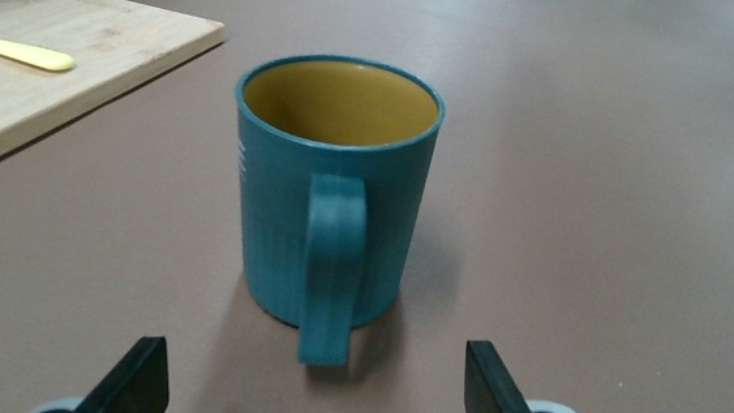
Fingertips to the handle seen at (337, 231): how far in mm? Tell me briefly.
Something like 41mm.

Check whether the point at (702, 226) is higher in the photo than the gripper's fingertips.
Yes.

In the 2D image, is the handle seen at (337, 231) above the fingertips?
Yes.

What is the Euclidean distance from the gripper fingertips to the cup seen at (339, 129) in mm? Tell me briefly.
approx 105mm

